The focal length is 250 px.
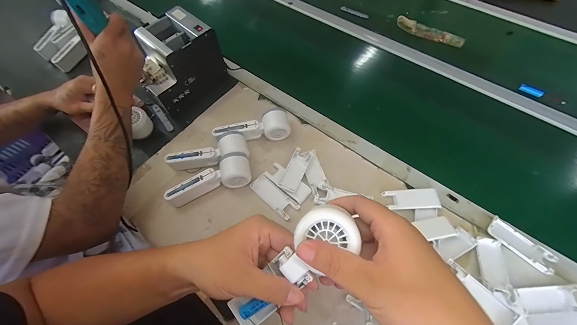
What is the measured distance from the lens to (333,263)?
0.196m

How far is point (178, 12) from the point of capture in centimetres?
55.8

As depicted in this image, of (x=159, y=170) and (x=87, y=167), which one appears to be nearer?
(x=87, y=167)

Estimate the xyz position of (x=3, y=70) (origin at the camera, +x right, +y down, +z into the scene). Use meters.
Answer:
(-0.852, -0.276, 0.742)

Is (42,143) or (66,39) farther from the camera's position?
(42,143)

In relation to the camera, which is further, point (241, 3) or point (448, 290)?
point (241, 3)

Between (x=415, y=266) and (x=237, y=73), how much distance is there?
61.2cm

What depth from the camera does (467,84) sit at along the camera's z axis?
705 mm

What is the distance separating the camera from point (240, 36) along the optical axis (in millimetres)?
1441

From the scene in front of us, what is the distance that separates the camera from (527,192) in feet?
2.483

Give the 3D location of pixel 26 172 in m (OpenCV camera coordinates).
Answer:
(-1.195, 0.046, 1.133)

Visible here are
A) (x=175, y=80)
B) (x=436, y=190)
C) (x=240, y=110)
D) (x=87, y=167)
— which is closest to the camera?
(x=87, y=167)

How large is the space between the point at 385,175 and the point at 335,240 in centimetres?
34.8

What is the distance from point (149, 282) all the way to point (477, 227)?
539 millimetres

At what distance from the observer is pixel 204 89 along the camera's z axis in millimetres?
610

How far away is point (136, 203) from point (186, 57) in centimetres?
32.1

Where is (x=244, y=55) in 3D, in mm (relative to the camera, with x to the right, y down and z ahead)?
(-270, -659, 1531)

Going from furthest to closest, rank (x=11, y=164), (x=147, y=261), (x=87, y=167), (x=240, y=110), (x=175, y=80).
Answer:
(x=11, y=164), (x=240, y=110), (x=175, y=80), (x=87, y=167), (x=147, y=261)

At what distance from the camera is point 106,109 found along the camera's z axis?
0.440 meters

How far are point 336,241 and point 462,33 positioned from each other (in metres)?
0.956

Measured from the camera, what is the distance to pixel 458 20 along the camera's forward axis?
80.0cm

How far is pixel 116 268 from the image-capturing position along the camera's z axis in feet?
0.946

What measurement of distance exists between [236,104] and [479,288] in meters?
0.602
